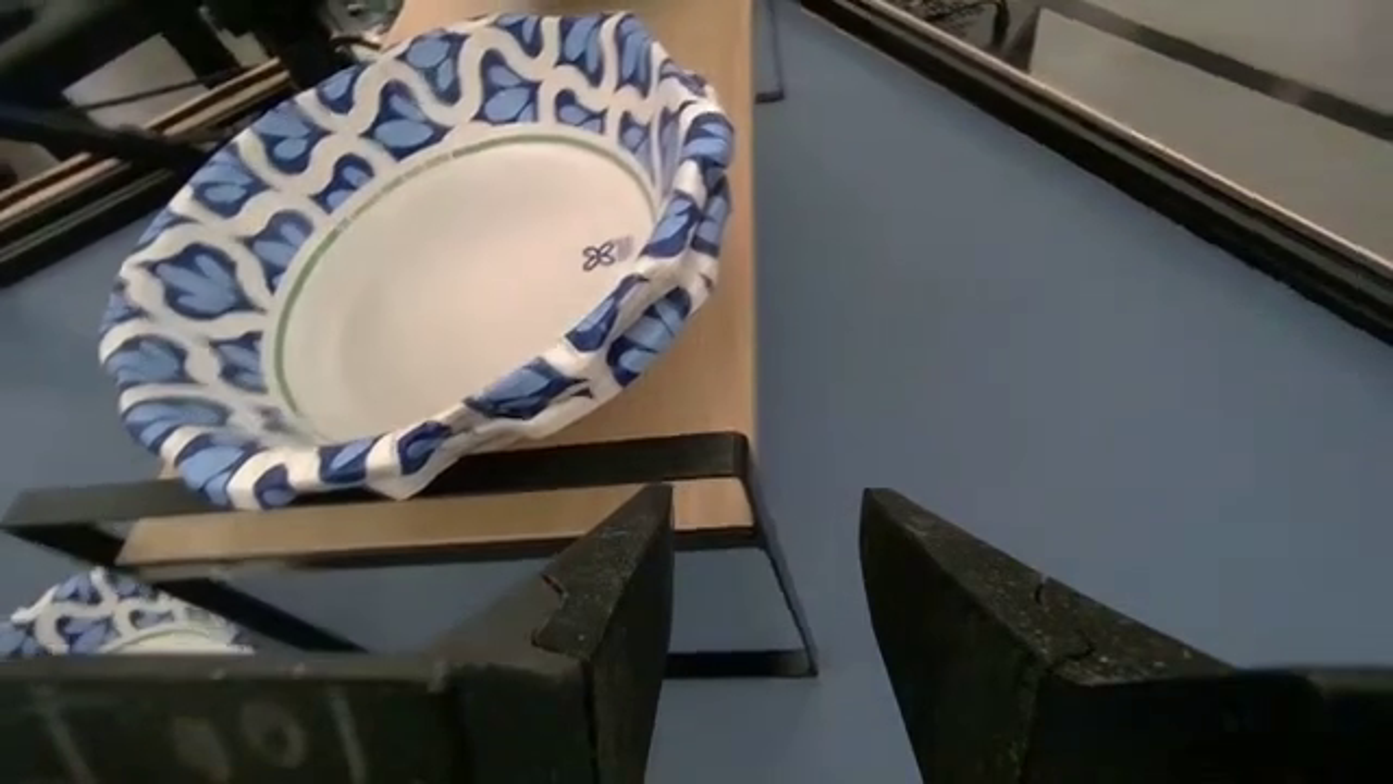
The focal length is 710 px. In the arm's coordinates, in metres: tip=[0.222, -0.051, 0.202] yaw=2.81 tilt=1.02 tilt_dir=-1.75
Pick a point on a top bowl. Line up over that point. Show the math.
Top bowl: pixel (418, 271)
Spot straight below the gripper: (863, 766)
Error right in the picture ≈ -0.103 m
Error up in the picture ≈ 0.104 m
Picture right, in the arm's axes = (cos(yaw), sin(yaw)) = (cos(2.81), sin(2.81)) = (-0.946, 0.326)
Picture up, in the arm's axes = (-sin(yaw), cos(yaw)) = (-0.326, -0.946)
Move = error right × picture right + error up × picture up = -0.103 × (-0.946, 0.326) + 0.104 × (-0.326, -0.946) = (0.064, -0.132) m
New position = tip + move = (0.222, -0.051) + (0.064, -0.132) = (0.286, -0.183) m
Length of the move = √(0.064² + (-0.132)²) = 0.147 m
Lined up already (within 0.02 m)? 0.147 ≥ 0.02, so no
